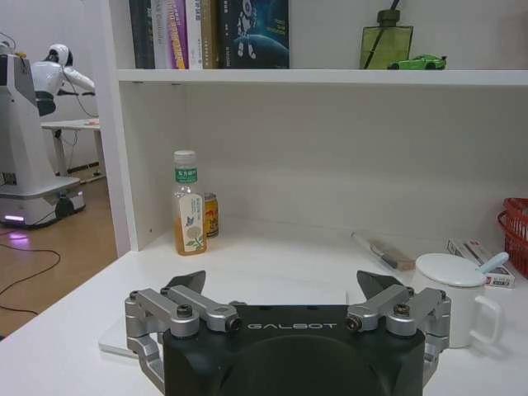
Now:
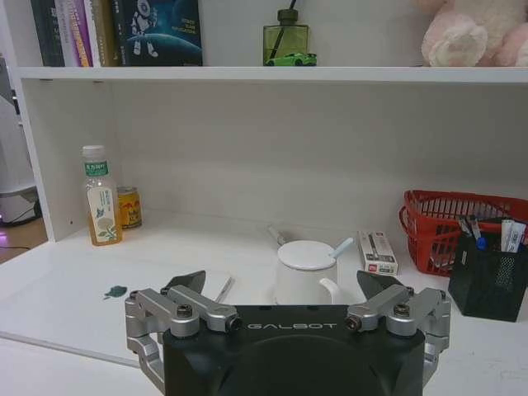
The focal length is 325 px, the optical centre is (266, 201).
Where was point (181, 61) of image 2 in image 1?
[273, 63]
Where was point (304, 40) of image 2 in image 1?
[406, 41]
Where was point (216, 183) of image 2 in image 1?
[293, 189]
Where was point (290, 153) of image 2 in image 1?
[377, 158]
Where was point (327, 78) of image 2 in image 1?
[471, 83]
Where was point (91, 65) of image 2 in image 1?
[186, 67]
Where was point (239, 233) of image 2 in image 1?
[324, 241]
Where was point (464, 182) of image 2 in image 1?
out of view
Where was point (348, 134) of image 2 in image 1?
[442, 140]
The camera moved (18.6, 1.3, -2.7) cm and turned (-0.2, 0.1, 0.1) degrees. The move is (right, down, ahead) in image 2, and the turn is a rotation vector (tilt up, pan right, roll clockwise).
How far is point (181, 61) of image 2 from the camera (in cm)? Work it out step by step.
In image 1: (273, 63)
Lens distortion: small
With the camera's turn undone = (273, 63) rotated by (0.2, -0.1, -0.1) degrees = (272, 62)
Parallax in x = 272 - 181 = 91 px
Pixels from centre = 272 - 266 = 6 px
Depth = (focal length * move right - pixels from centre * move ahead) / parallax = (325 * 18.6 - 6 * (-2.7)) / 91 = (6045 - (-16.2)) / 91 = 6061.2 / 91 = 66.6 cm
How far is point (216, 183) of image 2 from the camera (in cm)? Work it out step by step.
In image 1: (293, 189)
Lens distortion: small
With the camera's turn undone = (293, 189) rotated by (0.2, -0.1, -0.1) degrees = (292, 188)
Parallax in x = 292 - 216 = 76 px
Pixels from centre = 292 - 266 = 26 px
Depth = (focal length * move right - pixels from centre * move ahead) / parallax = (325 * 18.6 - 26 * (-2.7)) / 76 = (6045 - (-70.2)) / 76 = 6115.2 / 76 = 80.5 cm
